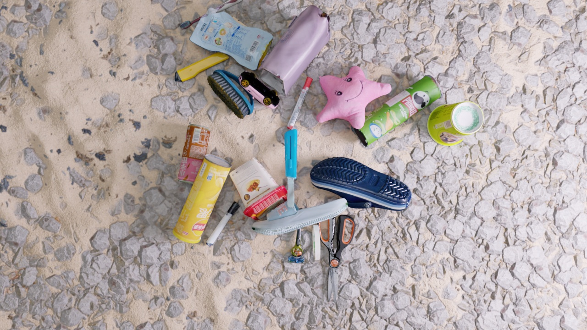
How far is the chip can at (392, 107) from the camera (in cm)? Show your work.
Edges: (358, 136), (437, 83)
Real span across the line of sight ≈ 24.3 cm
Apparent span = √((437 − 358)² + (136 − 83)²) = 95 px
Focal length ≈ 420 px
Depth = focal length × real span / apparent span = 420 × 24.3 / 95 = 107.4 cm
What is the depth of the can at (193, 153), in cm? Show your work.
Edges: (200, 125), (188, 182)
Real span across the line of sight ≈ 14.8 cm
Apparent span = √((200 − 188)² + (182 − 125)²) = 58 px
Depth = focal length × real span / apparent span = 420 × 14.8 / 58 = 107.2 cm
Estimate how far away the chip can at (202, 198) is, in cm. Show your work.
Edges: (220, 157), (184, 241)
Real span across the line of sight ≈ 22.4 cm
Apparent span = √((220 − 184)² + (241 − 157)²) = 91 px
Depth = focal length × real span / apparent span = 420 × 22.4 / 91 = 103.4 cm
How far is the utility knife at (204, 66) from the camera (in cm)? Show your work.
Edges: (174, 79), (227, 55)
Real span across the line of sight ≈ 15.2 cm
Apparent span = √((227 − 174)² + (79 − 55)²) = 58 px
Depth = focal length × real span / apparent span = 420 × 15.2 / 58 = 110.1 cm
